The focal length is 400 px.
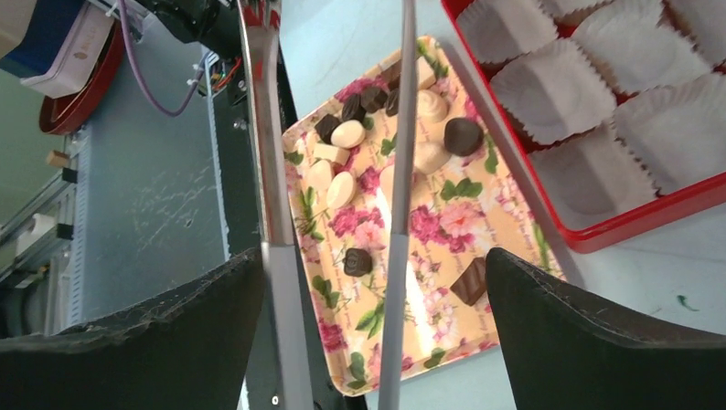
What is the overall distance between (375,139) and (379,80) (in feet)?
0.216

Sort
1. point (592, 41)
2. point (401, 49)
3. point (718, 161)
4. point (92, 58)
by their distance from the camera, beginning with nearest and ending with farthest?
point (718, 161) → point (592, 41) → point (401, 49) → point (92, 58)

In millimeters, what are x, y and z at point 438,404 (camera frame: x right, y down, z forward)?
(60, 158, 308)

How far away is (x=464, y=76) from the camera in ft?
1.226

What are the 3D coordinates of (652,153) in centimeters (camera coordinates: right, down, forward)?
(19.5, -3.5, 25.7)

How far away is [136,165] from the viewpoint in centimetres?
66.3

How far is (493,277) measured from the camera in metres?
0.138

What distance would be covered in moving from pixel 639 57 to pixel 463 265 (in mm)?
199

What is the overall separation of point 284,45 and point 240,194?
213mm

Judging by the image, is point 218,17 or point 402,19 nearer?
point 402,19

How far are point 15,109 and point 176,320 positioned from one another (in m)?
1.110

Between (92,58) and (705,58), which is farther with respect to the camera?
(92,58)

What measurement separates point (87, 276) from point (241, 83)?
41.5 cm

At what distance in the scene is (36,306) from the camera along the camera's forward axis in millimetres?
726

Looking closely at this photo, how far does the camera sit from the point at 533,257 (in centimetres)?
29.6

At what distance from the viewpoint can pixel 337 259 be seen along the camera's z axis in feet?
1.287

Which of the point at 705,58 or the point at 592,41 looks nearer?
the point at 705,58

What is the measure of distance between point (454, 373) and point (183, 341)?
266 mm

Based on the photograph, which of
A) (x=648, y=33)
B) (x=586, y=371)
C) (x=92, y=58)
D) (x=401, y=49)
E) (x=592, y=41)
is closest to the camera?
(x=586, y=371)

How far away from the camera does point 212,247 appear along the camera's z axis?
501 millimetres

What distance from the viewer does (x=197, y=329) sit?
0.096 metres

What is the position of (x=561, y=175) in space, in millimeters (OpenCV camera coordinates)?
(148, -22, 288)

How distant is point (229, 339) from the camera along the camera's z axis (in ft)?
0.376
